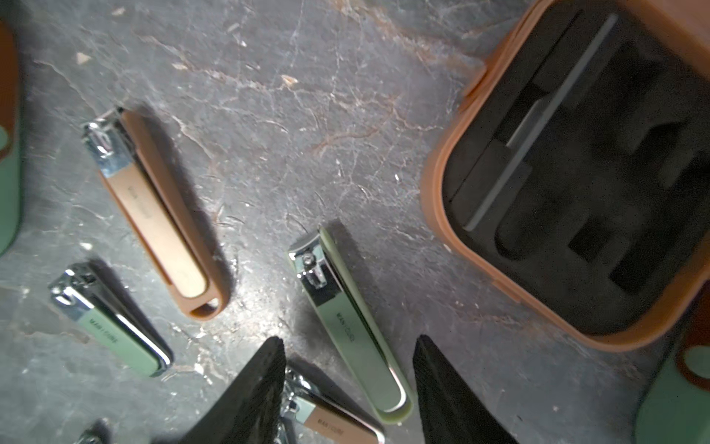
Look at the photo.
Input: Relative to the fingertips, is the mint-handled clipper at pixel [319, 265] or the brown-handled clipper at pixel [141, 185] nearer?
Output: the mint-handled clipper
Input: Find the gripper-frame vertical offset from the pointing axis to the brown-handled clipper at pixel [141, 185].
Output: up: 5.4 cm
